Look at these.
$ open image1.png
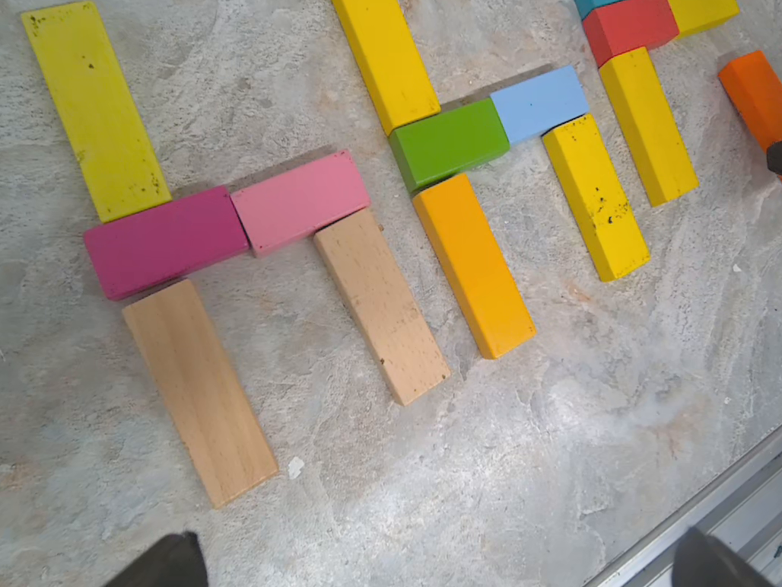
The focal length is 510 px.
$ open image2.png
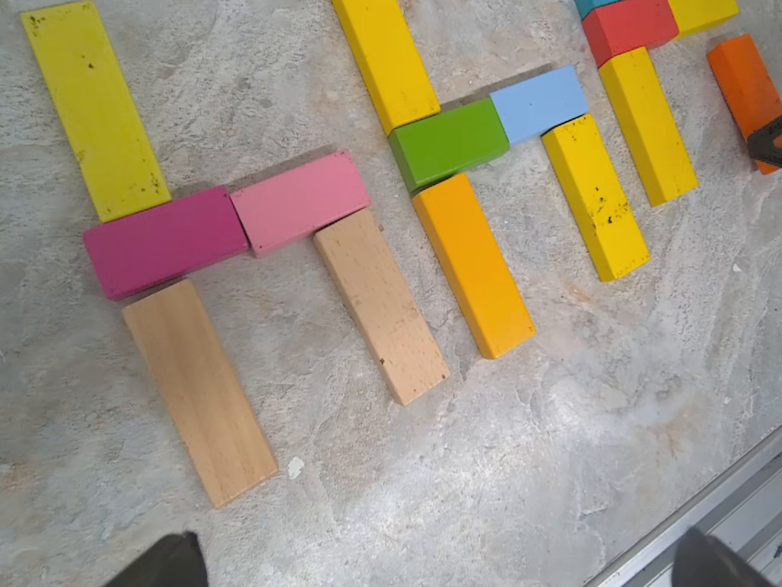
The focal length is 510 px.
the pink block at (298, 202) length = 6.1 cm.
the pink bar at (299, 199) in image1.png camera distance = 24.6 cm.
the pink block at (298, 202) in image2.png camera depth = 24.7 cm.
